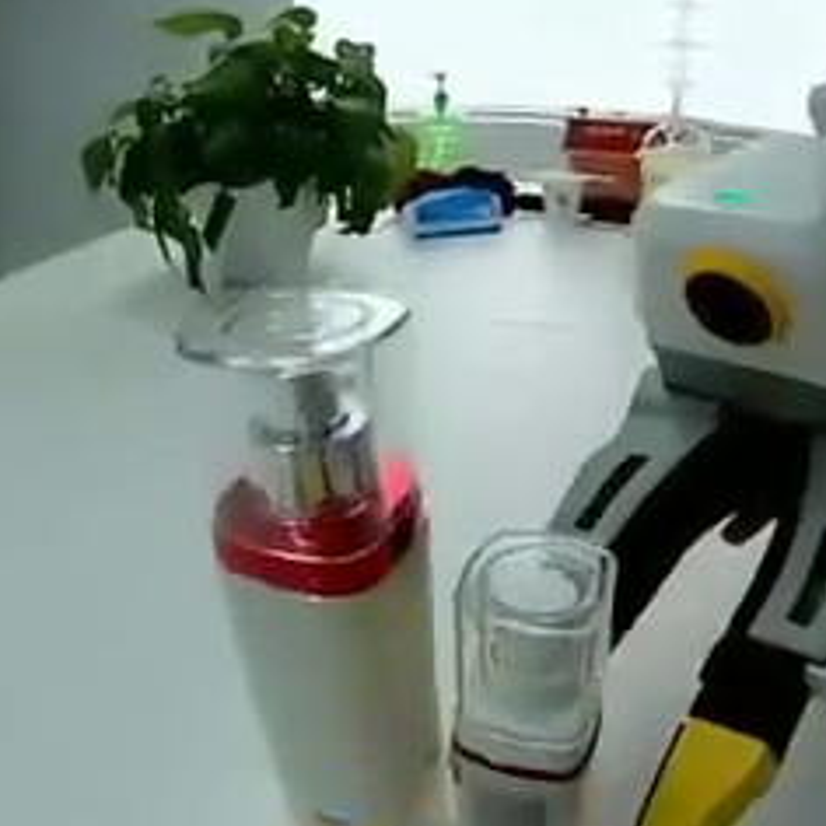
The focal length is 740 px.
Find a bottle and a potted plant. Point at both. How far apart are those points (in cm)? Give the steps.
Bottle: pixel (533, 607), depth ≈ 13.6 cm
Potted plant: pixel (229, 166), depth ≈ 65.7 cm
Offset across the image ≈ 47.1 cm
Depth offset = 65.7 − 13.6 = 52.1 cm
Straight-line distance = √(offset across the image² + depth offset²) = √(47.1² + 52.1²) = 70.2 cm
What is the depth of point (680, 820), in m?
0.15
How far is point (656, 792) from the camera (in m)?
0.16
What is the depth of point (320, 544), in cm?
13.6
